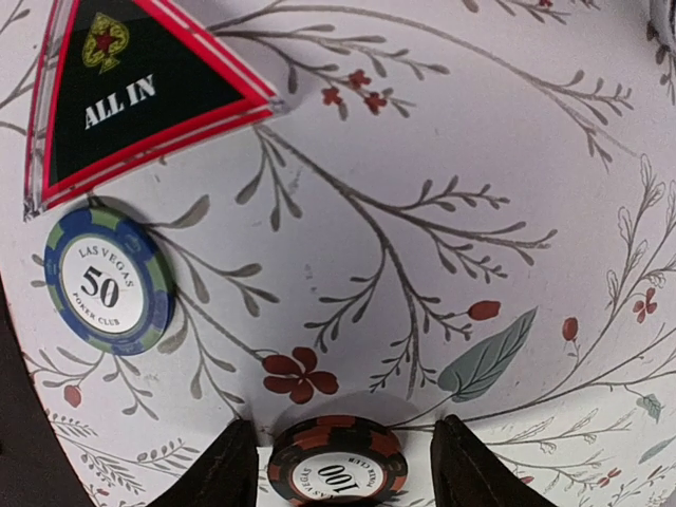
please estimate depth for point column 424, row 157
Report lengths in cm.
roughly 7.1 cm
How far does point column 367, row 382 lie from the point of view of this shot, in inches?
roughly 3.5 in
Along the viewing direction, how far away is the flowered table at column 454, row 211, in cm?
roughly 7.5 cm
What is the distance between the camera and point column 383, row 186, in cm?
roughly 7.3 cm
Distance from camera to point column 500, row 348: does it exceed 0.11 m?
no
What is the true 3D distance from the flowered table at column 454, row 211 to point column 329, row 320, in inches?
roughly 1.5 in
